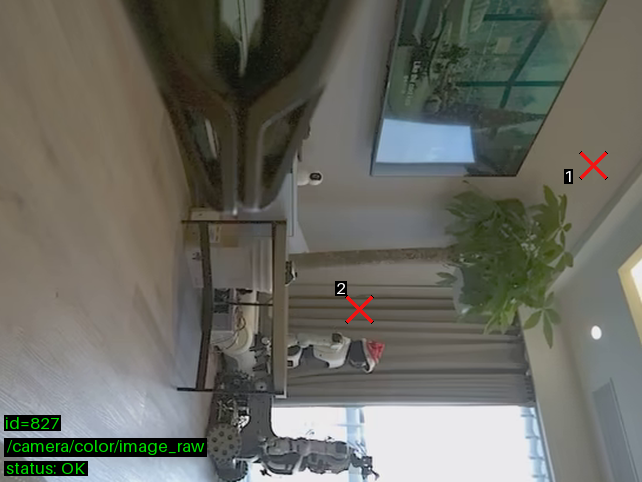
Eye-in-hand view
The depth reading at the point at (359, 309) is 4.14m.
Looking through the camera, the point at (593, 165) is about 3.42m away.
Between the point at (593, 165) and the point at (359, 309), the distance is 1.65m.
